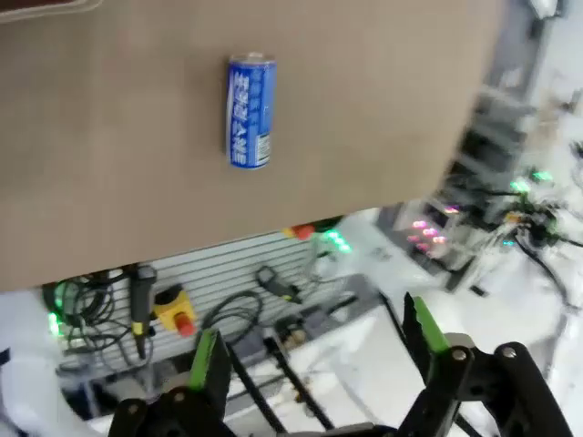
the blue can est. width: 2.0 in
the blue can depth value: 12.4 in
